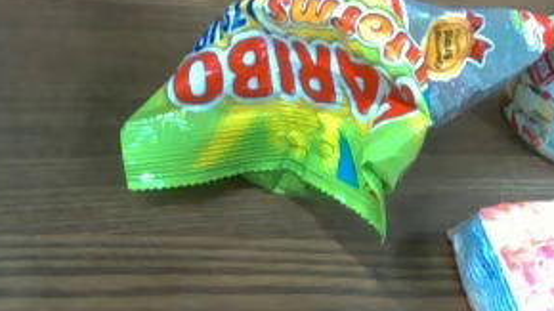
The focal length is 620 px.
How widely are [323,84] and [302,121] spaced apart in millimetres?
15

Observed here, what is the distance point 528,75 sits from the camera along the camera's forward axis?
281 mm

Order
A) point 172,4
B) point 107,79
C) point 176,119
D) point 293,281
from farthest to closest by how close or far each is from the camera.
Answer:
point 172,4 > point 107,79 > point 293,281 > point 176,119

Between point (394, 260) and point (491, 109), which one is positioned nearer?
point (394, 260)

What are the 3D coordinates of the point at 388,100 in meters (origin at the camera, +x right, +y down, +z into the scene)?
(0.036, -0.017, 0.198)

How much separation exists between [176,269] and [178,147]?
4.6 cm

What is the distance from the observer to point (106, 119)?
251 mm

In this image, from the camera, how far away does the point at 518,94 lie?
0.290 metres

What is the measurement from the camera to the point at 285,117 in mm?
211

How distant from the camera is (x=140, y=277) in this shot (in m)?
0.219

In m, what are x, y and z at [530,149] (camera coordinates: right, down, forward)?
(0.124, -0.003, 0.301)

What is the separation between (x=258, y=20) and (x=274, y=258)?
0.089m

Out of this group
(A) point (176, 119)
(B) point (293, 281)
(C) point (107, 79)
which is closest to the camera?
(A) point (176, 119)

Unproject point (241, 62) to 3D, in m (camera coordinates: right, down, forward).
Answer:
(-0.011, -0.030, 0.205)

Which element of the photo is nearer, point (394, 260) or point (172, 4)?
point (394, 260)

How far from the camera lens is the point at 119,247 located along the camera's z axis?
0.733 ft

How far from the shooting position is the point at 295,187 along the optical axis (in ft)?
0.828

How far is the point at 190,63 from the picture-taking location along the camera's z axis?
0.210 metres

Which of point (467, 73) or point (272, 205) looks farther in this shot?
point (272, 205)

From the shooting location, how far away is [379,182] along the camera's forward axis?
0.203 m

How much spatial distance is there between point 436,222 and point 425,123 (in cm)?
8.2

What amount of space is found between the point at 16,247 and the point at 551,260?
19.4cm

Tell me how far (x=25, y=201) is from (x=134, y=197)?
0.038 m
